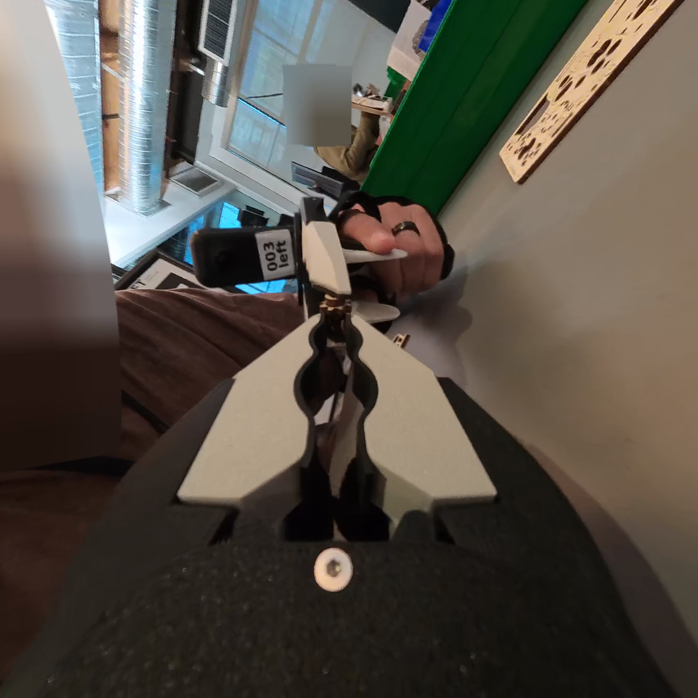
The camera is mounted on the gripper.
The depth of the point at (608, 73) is 0.20 meters.
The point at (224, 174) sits 4.74 meters from the camera.
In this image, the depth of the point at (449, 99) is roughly 0.34 meters.
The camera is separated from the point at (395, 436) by 0.08 meters.
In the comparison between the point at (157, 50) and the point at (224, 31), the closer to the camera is the point at (157, 50).
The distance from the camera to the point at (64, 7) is 1.90 meters.
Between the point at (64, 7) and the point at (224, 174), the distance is 2.89 meters.
